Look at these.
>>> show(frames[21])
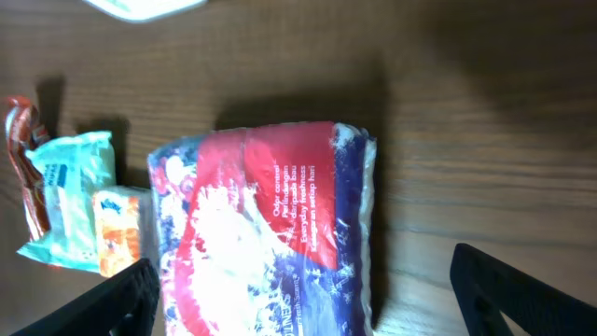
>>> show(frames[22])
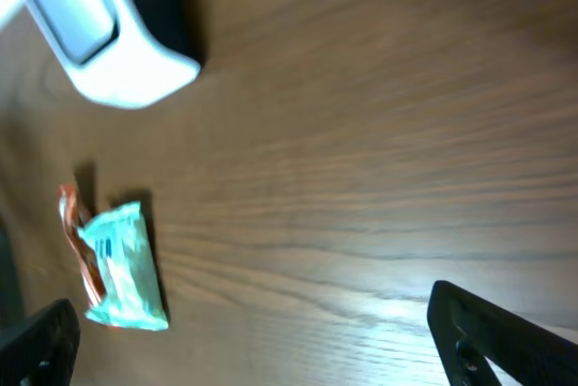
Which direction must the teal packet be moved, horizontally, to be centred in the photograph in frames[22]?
right
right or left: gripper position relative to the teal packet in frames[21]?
right
